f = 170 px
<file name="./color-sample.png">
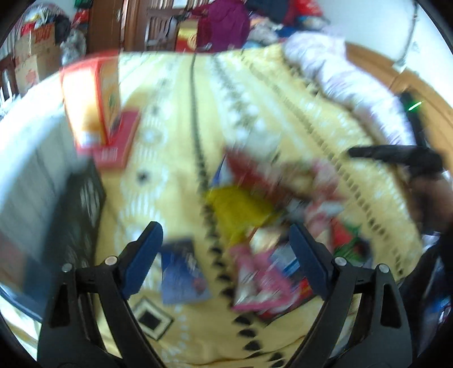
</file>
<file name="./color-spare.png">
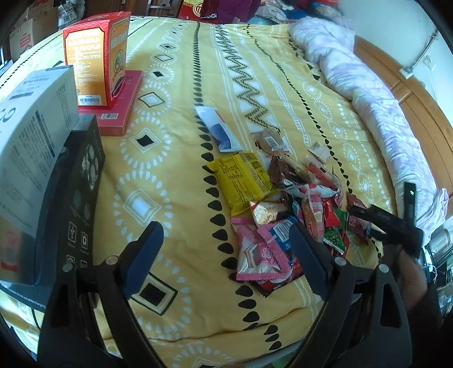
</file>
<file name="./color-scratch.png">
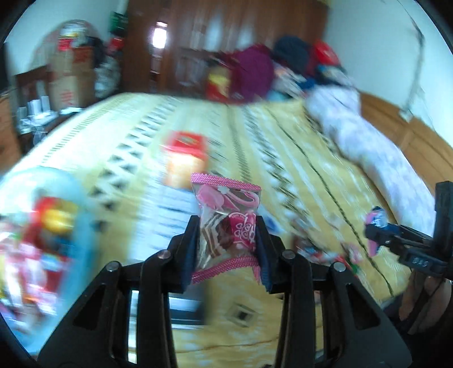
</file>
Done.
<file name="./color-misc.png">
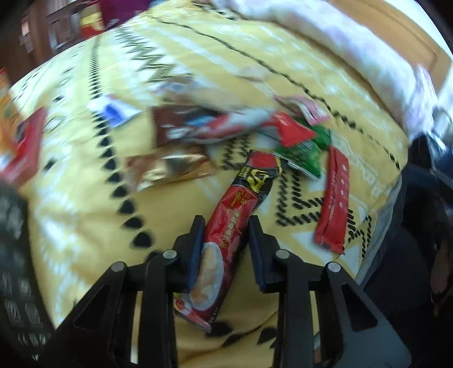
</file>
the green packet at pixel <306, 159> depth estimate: 0.151 meters
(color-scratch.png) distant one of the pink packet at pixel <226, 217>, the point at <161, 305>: The pink packet at pixel <226, 217>
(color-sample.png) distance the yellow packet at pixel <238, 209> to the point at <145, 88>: 0.434 meters
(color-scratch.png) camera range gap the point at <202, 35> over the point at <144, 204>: 1.050 meters
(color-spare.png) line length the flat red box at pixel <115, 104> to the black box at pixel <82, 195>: 0.170 meters
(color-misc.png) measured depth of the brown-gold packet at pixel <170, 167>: 0.142 meters
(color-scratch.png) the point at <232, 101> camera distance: 1.512 meters
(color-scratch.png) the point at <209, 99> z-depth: 1.594 meters
